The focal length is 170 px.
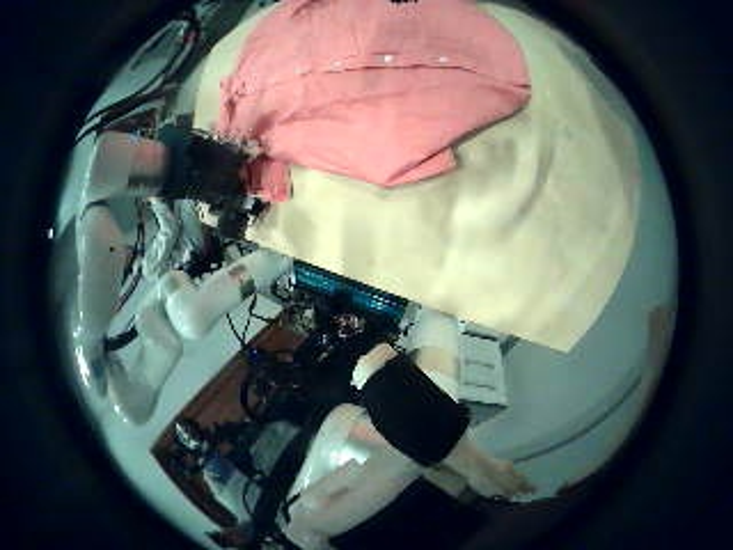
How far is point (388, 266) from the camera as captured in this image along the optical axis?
0.30 m

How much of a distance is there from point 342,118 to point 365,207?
0.15 meters

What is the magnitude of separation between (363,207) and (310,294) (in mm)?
329

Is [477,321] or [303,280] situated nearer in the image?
[477,321]

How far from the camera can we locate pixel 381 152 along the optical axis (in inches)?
8.16

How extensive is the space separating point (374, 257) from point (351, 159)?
16.4 centimetres

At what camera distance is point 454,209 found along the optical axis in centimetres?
21.2

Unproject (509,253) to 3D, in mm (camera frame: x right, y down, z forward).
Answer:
(218, -25, 201)

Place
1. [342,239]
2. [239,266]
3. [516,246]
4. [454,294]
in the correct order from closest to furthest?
[516,246] < [454,294] < [342,239] < [239,266]

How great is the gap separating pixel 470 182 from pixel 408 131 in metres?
0.10

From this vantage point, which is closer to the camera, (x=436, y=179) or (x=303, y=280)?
(x=436, y=179)

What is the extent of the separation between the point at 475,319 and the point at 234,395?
66.53 inches

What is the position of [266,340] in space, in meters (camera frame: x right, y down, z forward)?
(-0.877, 0.654, 1.427)

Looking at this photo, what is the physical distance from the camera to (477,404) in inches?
26.59

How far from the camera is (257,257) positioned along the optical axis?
39.8 cm

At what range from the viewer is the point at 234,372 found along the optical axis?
110.7cm

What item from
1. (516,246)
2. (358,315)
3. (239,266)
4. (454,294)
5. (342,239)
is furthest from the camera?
(358,315)

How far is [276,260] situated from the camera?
0.43 meters

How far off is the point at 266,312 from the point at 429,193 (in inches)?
75.07

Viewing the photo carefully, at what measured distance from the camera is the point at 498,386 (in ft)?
2.34

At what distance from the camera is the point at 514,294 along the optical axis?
0.727 feet

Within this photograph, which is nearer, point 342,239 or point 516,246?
point 516,246

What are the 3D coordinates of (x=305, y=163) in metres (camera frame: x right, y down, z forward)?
(-0.093, -0.182, 0.258)
